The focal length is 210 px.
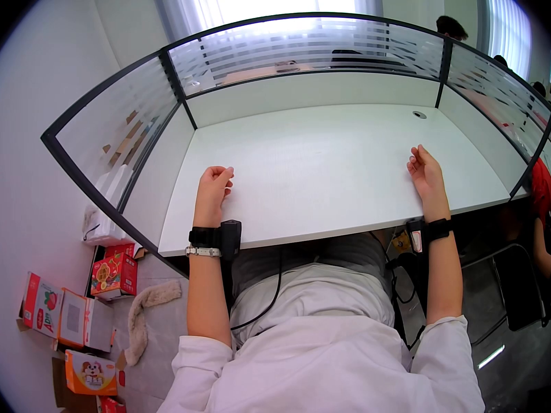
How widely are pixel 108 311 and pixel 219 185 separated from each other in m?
1.503

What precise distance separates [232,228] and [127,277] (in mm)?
1298

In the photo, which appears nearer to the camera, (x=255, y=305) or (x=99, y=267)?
(x=255, y=305)

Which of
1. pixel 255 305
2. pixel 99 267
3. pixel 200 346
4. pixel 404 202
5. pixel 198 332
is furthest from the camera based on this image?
pixel 99 267

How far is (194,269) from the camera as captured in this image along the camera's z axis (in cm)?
34.1

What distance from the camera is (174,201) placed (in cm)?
51.7

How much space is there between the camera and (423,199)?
36.2 cm

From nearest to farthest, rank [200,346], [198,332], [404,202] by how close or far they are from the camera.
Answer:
[200,346]
[198,332]
[404,202]

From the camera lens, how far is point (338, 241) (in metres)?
0.517

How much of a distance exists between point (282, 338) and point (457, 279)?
338 mm

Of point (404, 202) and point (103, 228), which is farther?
point (103, 228)

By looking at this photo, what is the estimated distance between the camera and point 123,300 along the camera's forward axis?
1123 mm

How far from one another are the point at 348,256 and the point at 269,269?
193 millimetres

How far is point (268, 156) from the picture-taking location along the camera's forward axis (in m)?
0.702

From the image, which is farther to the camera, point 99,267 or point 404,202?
point 99,267

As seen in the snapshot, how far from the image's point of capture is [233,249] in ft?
1.194

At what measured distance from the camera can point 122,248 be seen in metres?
1.395

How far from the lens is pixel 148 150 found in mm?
425

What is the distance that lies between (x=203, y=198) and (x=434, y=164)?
0.486 meters

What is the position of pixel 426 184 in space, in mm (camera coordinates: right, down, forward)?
(314, -53, 358)

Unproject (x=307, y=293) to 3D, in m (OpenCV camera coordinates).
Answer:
(0.060, 0.162, 0.368)

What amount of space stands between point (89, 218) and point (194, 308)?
1520 millimetres

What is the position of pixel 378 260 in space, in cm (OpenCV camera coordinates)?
(26.1, 13.2, 48.0)
